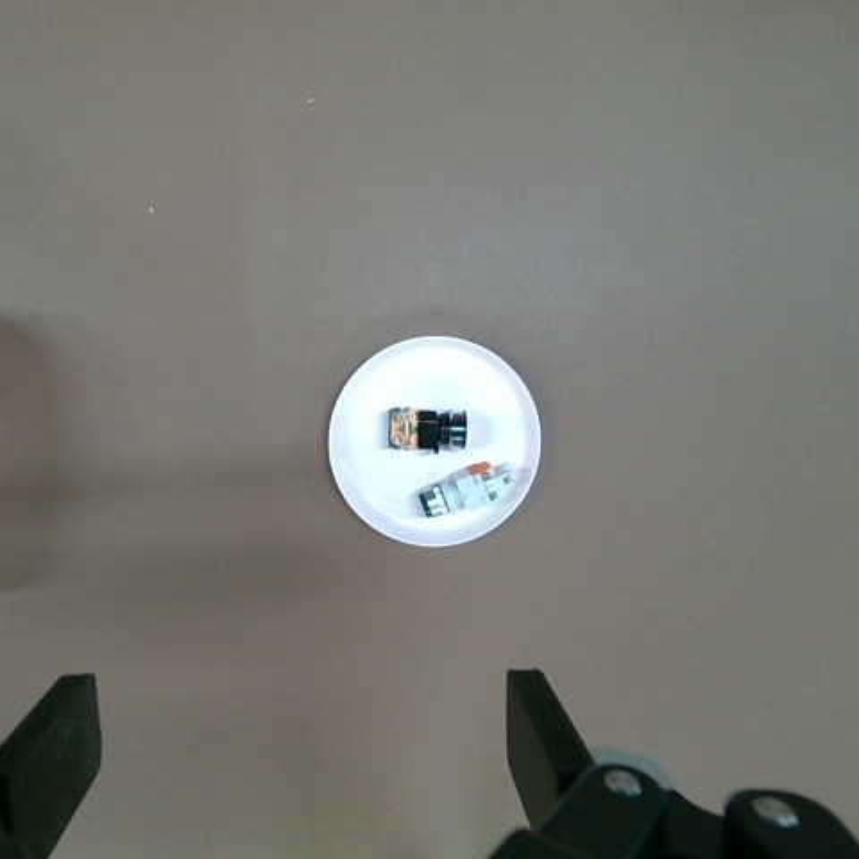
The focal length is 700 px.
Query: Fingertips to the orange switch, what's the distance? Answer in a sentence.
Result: The distance from the fingertips to the orange switch is 445 mm.
